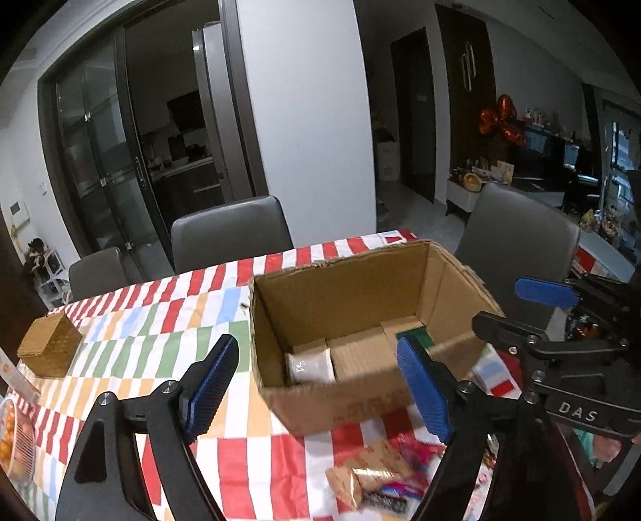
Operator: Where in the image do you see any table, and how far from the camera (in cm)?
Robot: (132, 341), 41.1 cm
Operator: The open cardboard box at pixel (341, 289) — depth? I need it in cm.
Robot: 30.8
